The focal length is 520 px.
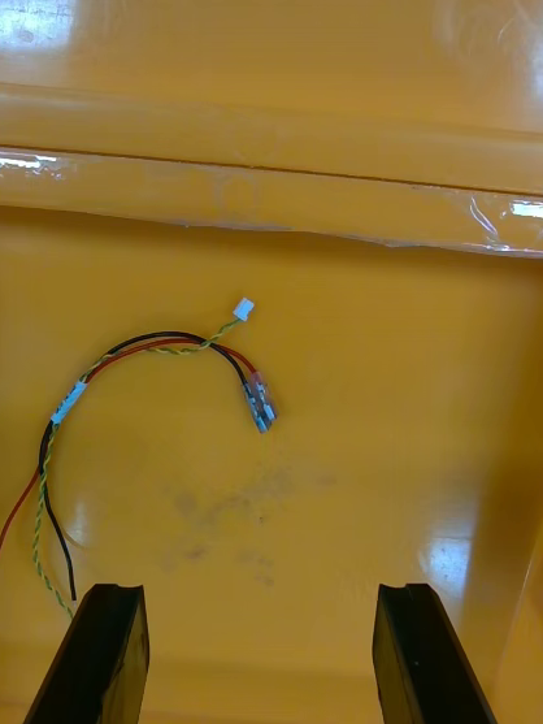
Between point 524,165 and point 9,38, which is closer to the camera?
point 524,165

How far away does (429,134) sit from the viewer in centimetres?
13.3

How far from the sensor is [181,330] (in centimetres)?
21.5

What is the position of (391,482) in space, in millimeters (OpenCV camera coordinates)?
(55, 56, 239)

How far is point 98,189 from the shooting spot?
0.137 meters

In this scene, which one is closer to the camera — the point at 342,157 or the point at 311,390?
the point at 342,157

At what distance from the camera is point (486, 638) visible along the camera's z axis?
26.9 cm

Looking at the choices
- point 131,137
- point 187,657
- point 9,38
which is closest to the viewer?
point 131,137

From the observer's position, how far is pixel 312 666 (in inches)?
10.76

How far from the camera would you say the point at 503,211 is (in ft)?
0.451

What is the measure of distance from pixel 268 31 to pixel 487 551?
24.6 cm

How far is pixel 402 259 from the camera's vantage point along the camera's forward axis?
207 millimetres

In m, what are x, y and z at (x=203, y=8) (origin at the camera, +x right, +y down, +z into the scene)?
(-0.024, -0.126, 0.178)

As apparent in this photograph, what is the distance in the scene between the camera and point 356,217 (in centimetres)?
13.9

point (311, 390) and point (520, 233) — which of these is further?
point (311, 390)

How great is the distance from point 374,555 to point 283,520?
49mm

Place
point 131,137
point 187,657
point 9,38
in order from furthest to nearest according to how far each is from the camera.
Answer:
point 187,657, point 9,38, point 131,137

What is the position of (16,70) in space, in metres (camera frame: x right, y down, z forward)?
(-0.095, -0.108, 0.185)

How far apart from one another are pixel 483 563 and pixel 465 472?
0.173ft

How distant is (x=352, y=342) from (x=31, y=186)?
0.439 feet

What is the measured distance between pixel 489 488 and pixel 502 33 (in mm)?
187

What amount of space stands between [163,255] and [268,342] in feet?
0.184

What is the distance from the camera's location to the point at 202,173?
0.444ft
